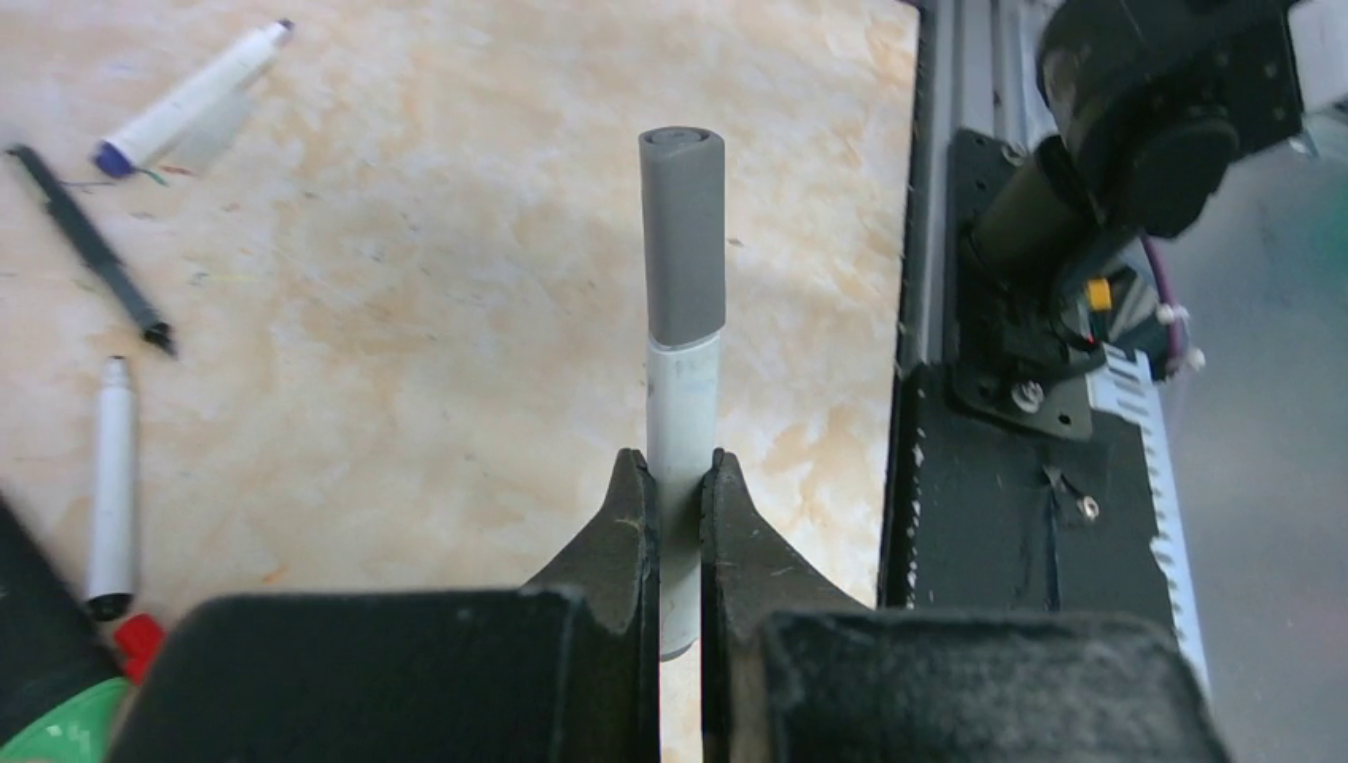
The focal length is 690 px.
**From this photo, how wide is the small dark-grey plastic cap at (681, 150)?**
1.1 cm

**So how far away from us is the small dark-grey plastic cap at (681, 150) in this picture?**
9.0 cm

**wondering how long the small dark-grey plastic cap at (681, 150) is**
3.2 cm

